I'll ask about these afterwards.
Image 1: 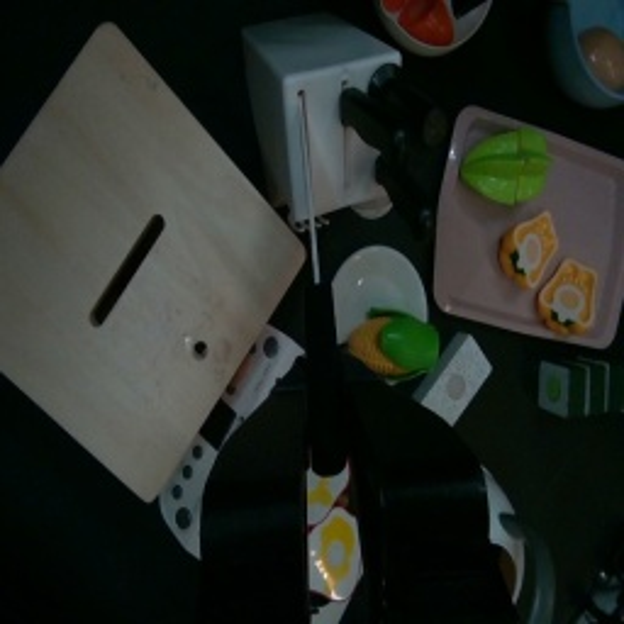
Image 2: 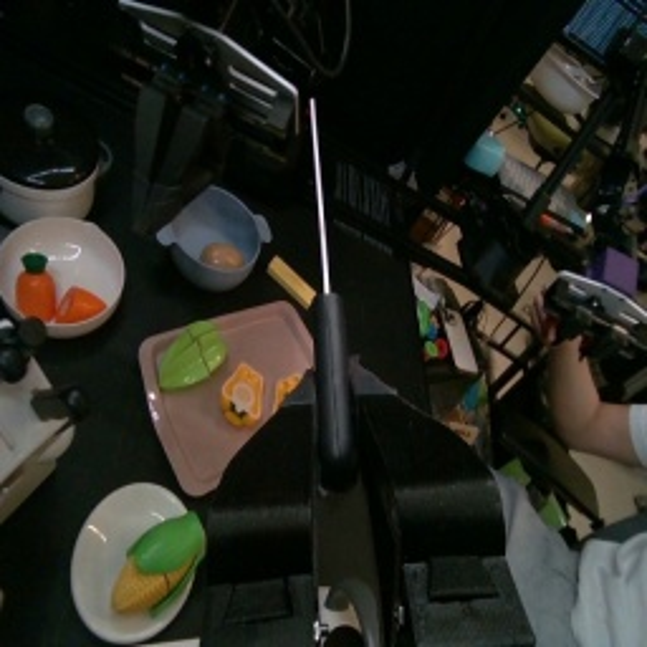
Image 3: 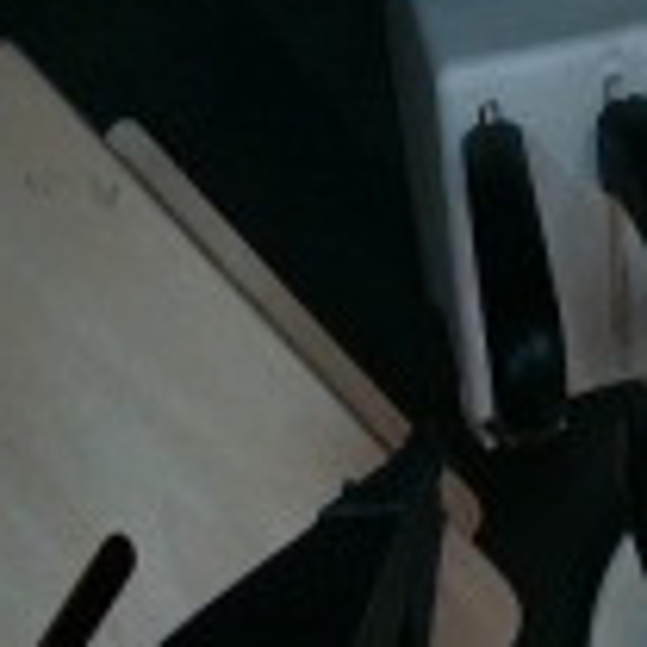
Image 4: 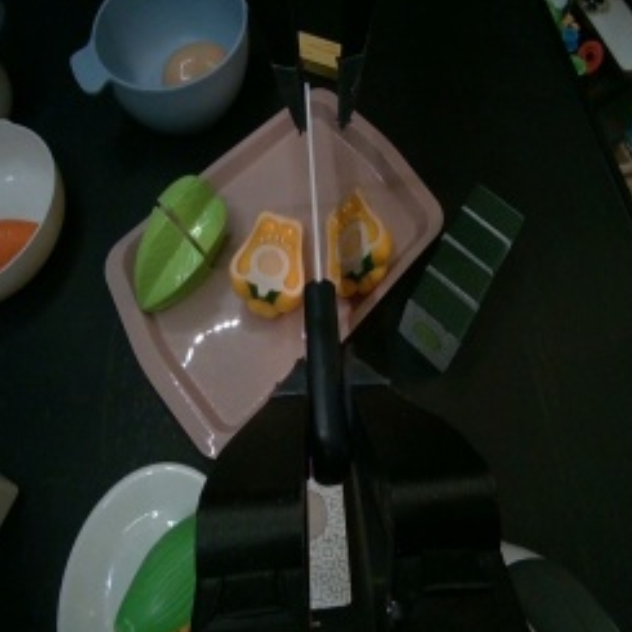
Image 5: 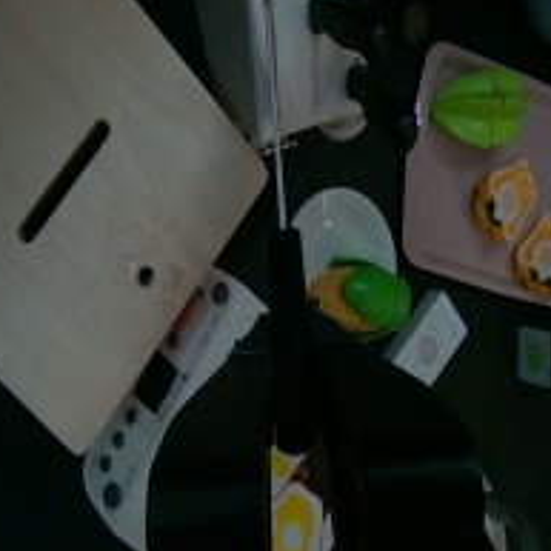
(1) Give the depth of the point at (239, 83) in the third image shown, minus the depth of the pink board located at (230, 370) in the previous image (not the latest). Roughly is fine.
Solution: 57mm
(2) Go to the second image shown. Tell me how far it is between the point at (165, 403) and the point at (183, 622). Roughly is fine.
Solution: 157mm
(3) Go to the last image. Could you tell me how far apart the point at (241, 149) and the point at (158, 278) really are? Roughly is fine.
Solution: 66mm
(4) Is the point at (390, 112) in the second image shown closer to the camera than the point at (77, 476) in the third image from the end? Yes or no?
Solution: No
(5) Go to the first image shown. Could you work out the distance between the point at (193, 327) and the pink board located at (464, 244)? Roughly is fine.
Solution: 266mm
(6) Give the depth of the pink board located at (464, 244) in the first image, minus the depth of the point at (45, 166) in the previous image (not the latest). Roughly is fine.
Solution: 62mm
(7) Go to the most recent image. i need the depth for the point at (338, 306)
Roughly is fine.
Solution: 331mm
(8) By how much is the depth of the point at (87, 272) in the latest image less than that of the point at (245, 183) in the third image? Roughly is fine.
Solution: 103mm
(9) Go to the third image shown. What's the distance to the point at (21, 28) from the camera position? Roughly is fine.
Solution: 329mm
